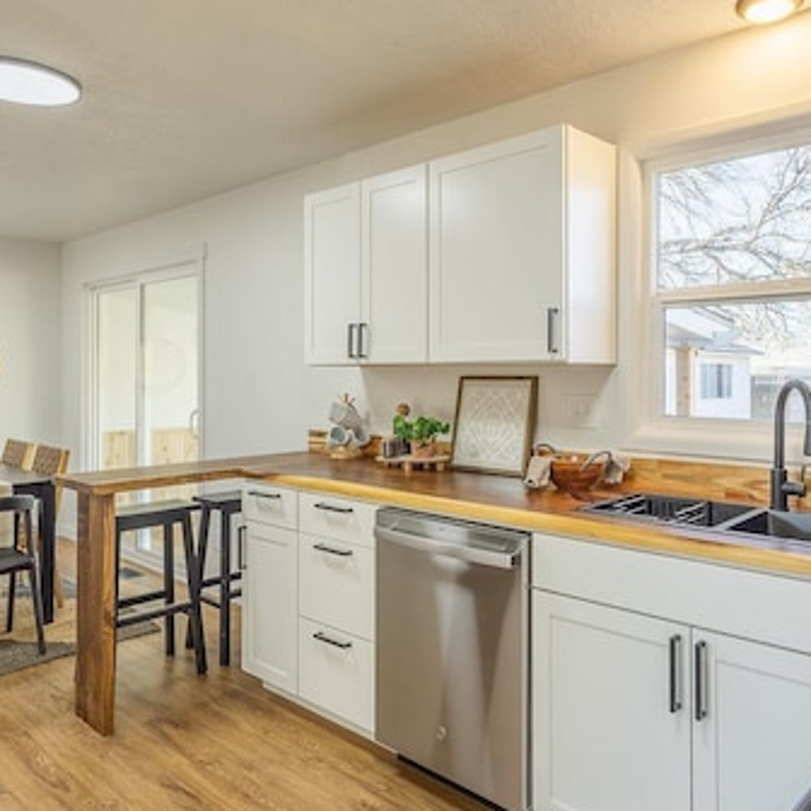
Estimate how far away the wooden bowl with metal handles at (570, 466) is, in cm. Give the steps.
Endpoints: (527, 462), (628, 473)
Physical size ≈ 35.2 cm
Size in the image = √((628 - 527)² + (473 - 462)²) = 102 px
Focal length ≈ 730 px
Depth = focal length × physical size / size in the image = 730 × 35.2 / 102 = 251.9 cm
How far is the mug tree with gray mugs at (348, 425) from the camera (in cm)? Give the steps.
Endpoints: (348, 393), (348, 458)
Physical size ≈ 30.4 cm
Size in the image = 458 - 393 = 65 px
Depth = focal length × physical size / size in the image = 730 × 30.4 / 65 = 341.4 cm
